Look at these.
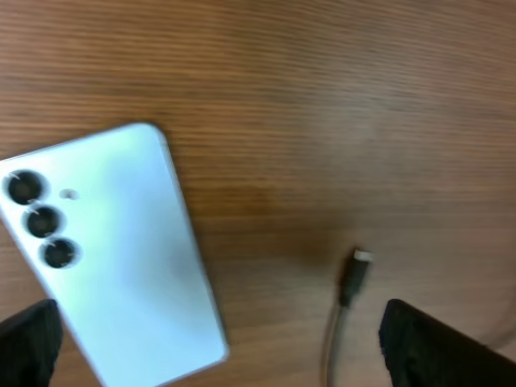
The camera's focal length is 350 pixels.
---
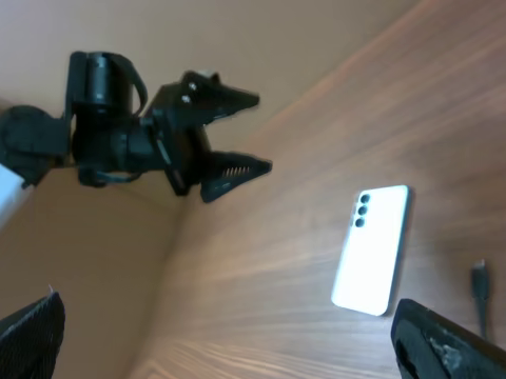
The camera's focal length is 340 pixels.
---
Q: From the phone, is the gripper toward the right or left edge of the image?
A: Left
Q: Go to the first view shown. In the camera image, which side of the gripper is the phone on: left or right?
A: Left
